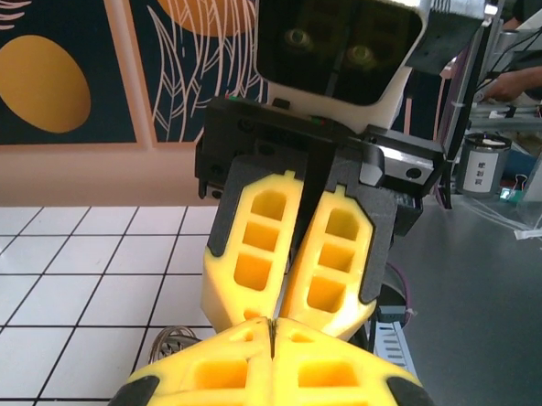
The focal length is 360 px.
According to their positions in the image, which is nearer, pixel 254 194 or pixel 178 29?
pixel 254 194

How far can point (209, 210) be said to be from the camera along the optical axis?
71.4 cm

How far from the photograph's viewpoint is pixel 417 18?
0.09 m

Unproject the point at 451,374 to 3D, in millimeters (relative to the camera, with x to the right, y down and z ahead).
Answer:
(213, 202, 426)

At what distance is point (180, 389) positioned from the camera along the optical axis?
0.201 ft

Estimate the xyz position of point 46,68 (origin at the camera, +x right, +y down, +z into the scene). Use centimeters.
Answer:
(-41.0, -24.6, 64.8)

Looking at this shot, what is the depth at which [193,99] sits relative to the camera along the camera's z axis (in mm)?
679

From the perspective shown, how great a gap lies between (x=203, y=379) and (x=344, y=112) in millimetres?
112

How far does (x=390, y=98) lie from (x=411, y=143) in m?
0.02

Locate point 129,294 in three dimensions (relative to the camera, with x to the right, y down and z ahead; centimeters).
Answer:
(-21.1, 13.7, 53.2)

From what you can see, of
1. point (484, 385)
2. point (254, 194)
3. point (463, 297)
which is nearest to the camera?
point (254, 194)

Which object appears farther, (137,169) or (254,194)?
(137,169)

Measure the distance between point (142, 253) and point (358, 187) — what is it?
550 millimetres

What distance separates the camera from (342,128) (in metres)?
0.15

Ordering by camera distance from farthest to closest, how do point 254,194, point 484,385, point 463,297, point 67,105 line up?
1. point 67,105
2. point 463,297
3. point 484,385
4. point 254,194

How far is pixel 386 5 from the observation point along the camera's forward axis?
8.6 centimetres

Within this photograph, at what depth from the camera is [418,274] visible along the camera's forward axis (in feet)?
1.84

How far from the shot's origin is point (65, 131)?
0.72m

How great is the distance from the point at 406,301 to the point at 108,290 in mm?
438

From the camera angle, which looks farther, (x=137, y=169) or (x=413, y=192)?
(x=137, y=169)

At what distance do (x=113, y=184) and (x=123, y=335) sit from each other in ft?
1.29

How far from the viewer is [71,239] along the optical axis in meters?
0.64
